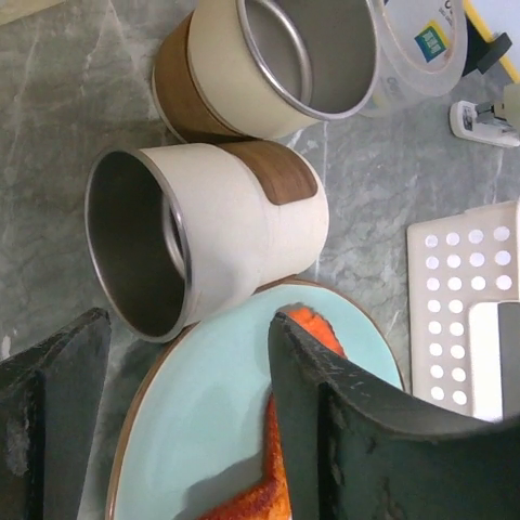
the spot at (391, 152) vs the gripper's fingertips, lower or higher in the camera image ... higher
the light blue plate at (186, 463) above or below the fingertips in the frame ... below
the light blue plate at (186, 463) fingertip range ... 10.6 centimetres
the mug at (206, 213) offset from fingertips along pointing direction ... 3.3 centimetres
